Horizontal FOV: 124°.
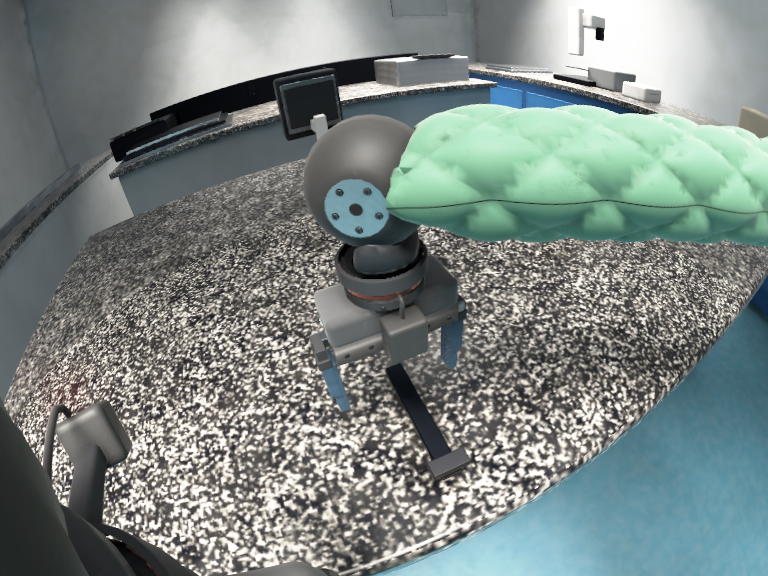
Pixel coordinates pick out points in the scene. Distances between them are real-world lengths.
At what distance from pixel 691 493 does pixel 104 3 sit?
6.50 meters

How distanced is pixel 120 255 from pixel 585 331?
1.19m

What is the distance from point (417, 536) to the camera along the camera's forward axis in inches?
11.76

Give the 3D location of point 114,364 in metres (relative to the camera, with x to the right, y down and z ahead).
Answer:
(-0.507, 0.144, 0.521)

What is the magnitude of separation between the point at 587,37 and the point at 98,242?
4.59 metres

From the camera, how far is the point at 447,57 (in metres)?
2.36

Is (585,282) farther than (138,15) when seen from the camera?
No

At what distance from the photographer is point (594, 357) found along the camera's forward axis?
442 millimetres

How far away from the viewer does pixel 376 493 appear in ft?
1.12

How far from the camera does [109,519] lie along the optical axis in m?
0.30

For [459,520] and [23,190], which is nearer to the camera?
[459,520]

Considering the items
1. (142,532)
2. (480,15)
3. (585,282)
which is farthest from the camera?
(480,15)

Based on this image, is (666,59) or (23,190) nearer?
(666,59)

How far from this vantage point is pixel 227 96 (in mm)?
2495

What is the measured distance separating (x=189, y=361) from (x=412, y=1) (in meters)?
5.43

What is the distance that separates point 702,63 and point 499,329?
3.54 m

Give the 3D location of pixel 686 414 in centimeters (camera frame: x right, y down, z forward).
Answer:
(124.3, 52.0, 101.5)

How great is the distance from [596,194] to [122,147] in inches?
117.07

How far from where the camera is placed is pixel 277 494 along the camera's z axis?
345 mm

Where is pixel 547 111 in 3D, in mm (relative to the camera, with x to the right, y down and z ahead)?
(90, -97, 164)

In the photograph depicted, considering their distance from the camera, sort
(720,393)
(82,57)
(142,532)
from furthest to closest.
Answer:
1. (82,57)
2. (720,393)
3. (142,532)

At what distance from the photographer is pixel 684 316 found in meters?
0.47

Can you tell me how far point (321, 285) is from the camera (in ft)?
2.10
